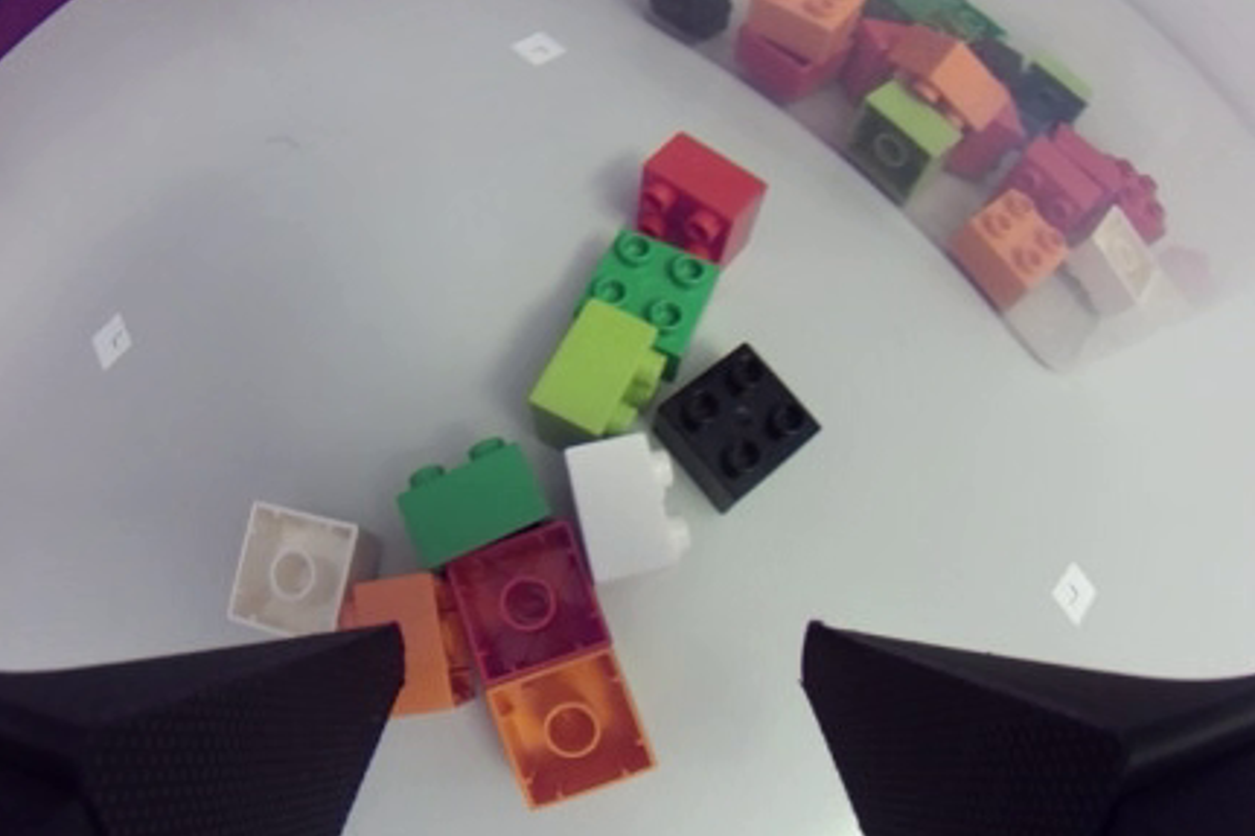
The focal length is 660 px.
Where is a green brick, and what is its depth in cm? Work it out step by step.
Position in the image: (467, 505)
Opposite edges: (406, 529), (530, 472)
Apparent size = sqrt((530 - 406)^2 + (529 - 472)^2) = 136 px
Actual size: about 3.2 cm
Depth = focal length * actual size / apparent size = 660 * 3.2 / 136 = 15.5 cm
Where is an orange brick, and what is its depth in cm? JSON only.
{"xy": [1003, 246], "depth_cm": 17.7}
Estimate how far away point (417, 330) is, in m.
0.19
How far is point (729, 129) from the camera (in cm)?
21.7
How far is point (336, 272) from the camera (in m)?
0.20
